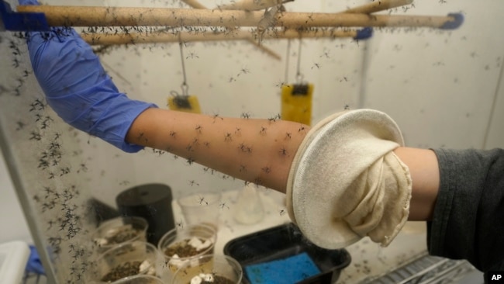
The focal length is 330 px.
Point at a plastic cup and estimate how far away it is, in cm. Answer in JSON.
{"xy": [185, 246], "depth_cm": 56.9}
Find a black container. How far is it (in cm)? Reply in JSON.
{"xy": [149, 208], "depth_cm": 55.0}
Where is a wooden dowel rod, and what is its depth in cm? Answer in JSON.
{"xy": [216, 18], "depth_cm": 39.0}
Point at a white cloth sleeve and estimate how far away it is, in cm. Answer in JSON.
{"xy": [350, 181], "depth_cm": 37.5}
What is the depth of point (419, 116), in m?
0.681
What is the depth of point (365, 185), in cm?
38.2
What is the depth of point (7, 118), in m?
0.335
